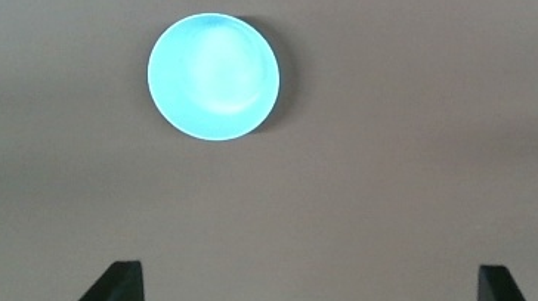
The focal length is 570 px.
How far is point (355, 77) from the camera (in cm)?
56.1
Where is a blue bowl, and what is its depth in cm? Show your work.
Location: (213, 78)
Endpoints: (148, 76), (278, 76)
Size in the image = 278 - 148 = 130 px
True size ~ 12.1 cm
Distance from the camera = focal length * true size / size in the image = 570 * 12.1 / 130 = 53.1 cm
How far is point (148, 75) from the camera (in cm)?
52.7
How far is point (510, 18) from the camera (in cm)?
54.8
